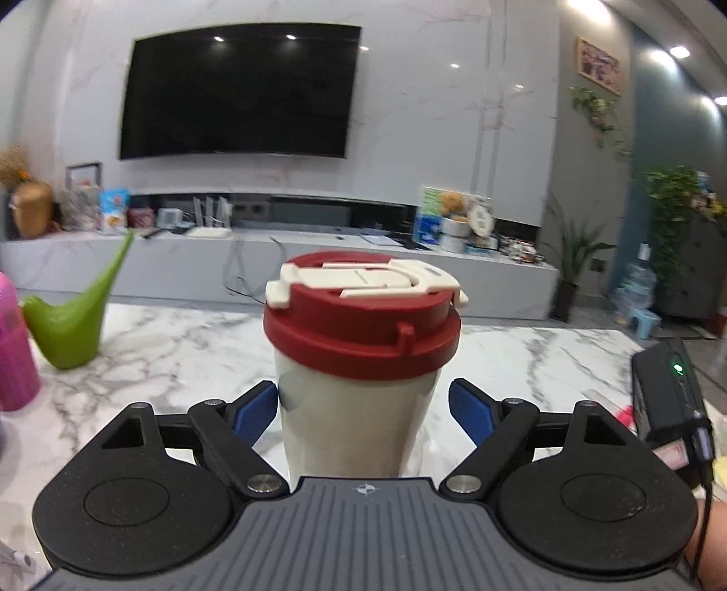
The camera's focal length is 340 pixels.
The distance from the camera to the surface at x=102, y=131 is 123 cm.
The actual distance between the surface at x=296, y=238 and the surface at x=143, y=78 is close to 117 cm.
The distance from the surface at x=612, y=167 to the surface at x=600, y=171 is 12 cm.
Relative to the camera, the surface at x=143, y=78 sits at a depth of 111 cm.
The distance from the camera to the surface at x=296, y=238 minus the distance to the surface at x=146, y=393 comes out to 116 cm.
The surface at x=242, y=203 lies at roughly 152 cm from the camera.
